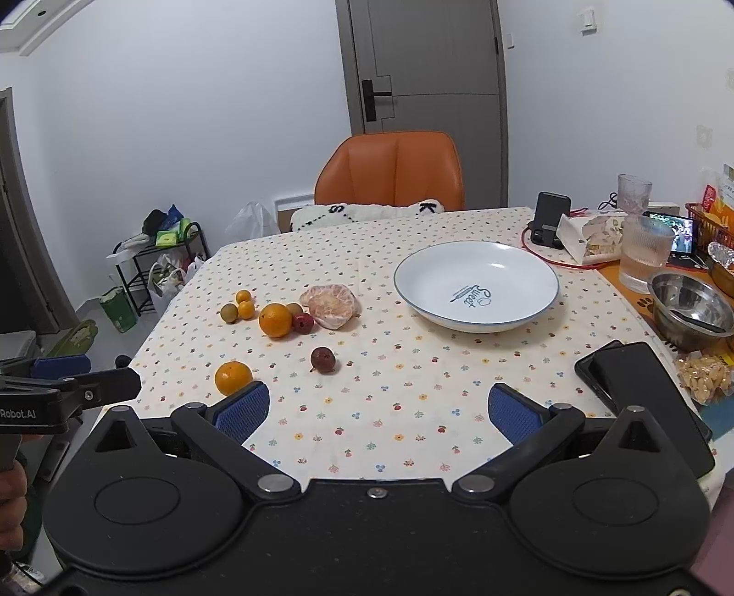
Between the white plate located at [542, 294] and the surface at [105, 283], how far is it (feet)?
About 9 ft apart.
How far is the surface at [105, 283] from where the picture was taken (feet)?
About 7 ft from the camera.
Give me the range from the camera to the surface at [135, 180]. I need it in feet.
Depth: 6 ft.
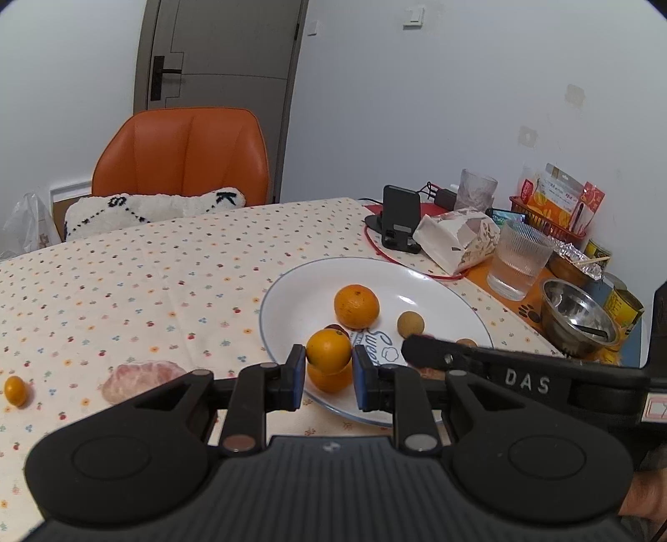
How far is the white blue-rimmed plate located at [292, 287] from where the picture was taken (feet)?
About 1 ft from the camera.
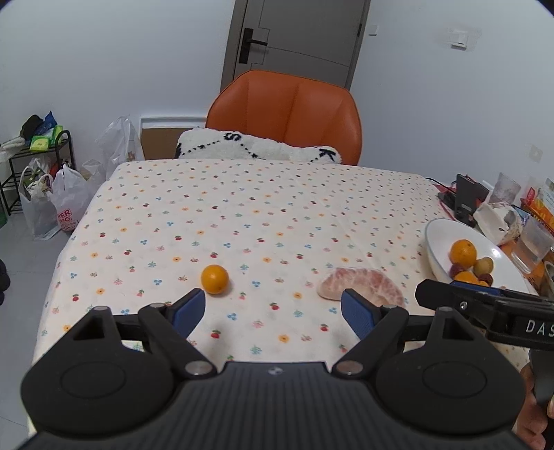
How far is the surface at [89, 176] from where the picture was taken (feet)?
About 4 ft from the camera.
